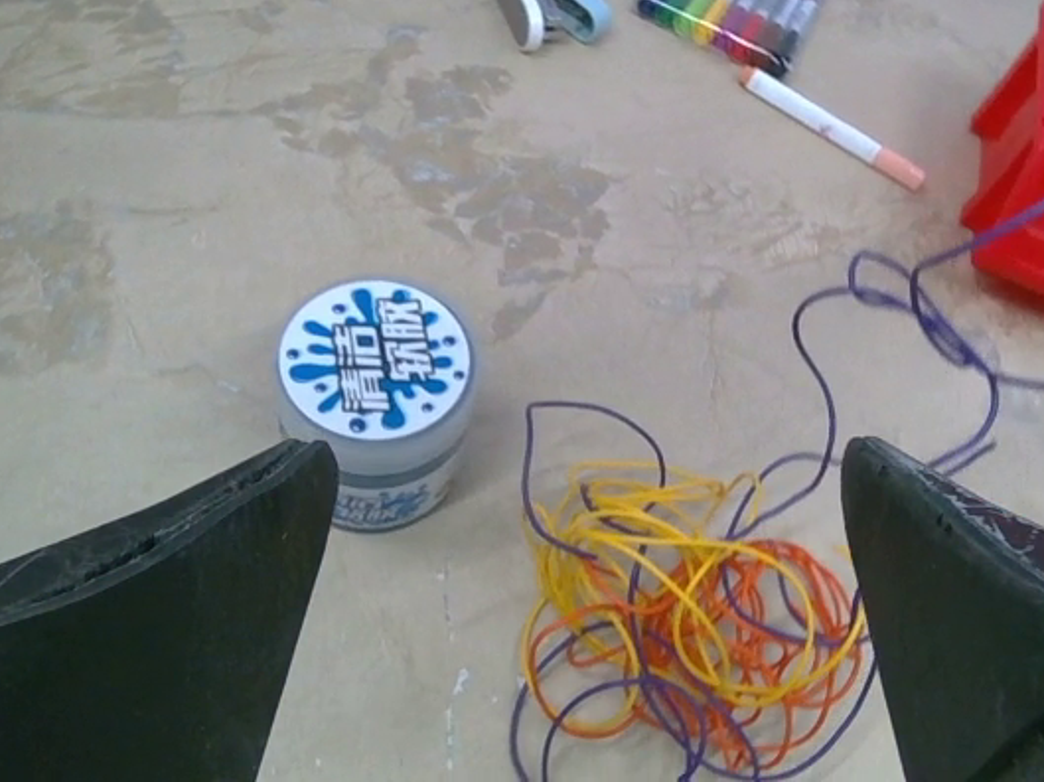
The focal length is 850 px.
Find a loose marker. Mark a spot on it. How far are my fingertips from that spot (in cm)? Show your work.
Where the fingertips would meet: pixel (583, 460), depth ≈ 14.8 cm
Loose marker: pixel (825, 131), depth ≈ 49.3 cm
Forward = object depth - fingertip depth = 49.3 - 14.8 = 34.5 cm
Right of the fingertips ≈ 12.2 cm
Down from the fingertips ≈ -13.2 cm
Straight-line distance = √(forward² + right² + down²) = √(34.5² + 12.2² + (-13.2)²) = 38.9 cm
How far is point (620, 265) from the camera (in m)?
0.40
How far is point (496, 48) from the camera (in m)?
0.47
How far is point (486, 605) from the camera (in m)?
0.30
